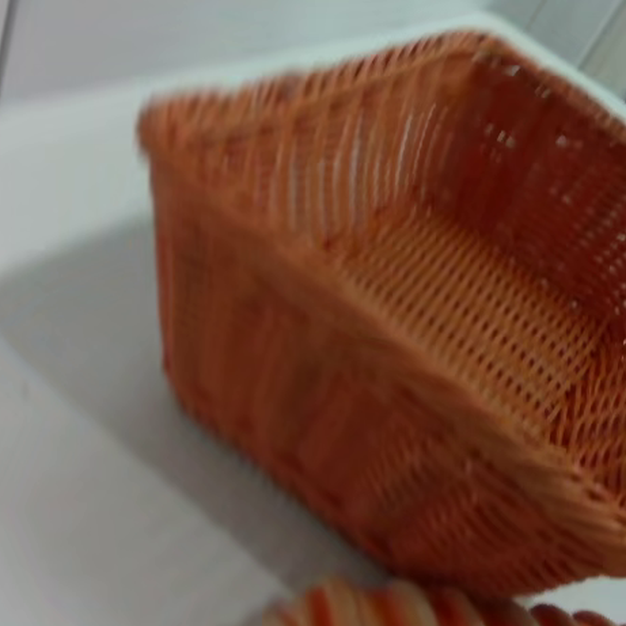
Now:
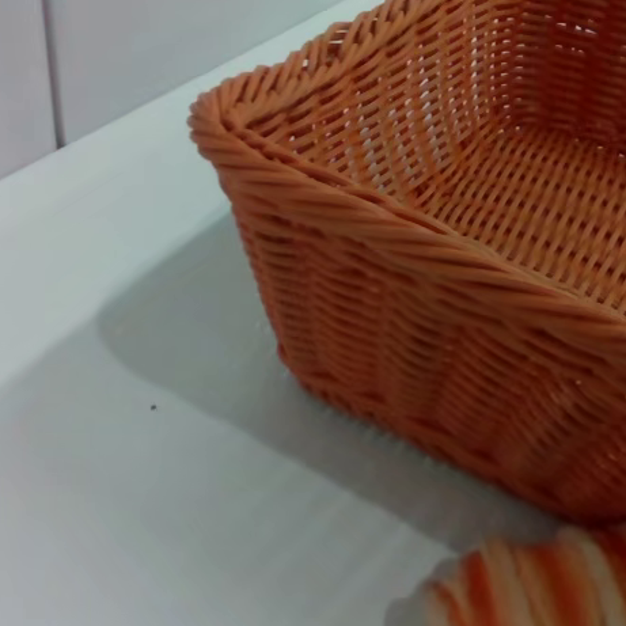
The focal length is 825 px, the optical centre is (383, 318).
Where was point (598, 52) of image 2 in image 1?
[512, 163]
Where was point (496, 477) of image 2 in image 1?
[338, 520]
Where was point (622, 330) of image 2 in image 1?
[475, 407]
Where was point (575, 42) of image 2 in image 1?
[495, 149]
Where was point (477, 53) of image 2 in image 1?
[409, 131]
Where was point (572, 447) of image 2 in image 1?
[411, 503]
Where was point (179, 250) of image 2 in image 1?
[86, 245]
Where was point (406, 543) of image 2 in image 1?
[241, 566]
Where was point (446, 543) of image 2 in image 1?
[279, 578]
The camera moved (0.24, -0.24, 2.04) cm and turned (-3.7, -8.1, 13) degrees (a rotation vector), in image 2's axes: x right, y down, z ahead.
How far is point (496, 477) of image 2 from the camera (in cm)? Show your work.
In image 1: (338, 520)
Lens distortion: small
Without the rotation = (338, 520) rotated by (3.7, 8.1, -13) degrees = (494, 457)
Disparity in y = 457 - 477 = -20 px
Pixels from centre = 457 - 318 = 139 px
Depth = (focal length * move down - pixels from centre * move ahead) / disparity = (825 * (-0.24) - 139 * 2.04) / (-20) = (-198 - 283.56) / (-20) = -481.56 / (-20) = 24.1 cm
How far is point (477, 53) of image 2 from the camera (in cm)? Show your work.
In image 1: (409, 131)
Lens distortion: small
Without the rotation = (409, 131) rotated by (3.7, 8.1, -13) degrees = (477, 58)
Disparity in y = 58 - 53 = 5 px, too small to triangulate
Depth ≈ 37.4 cm
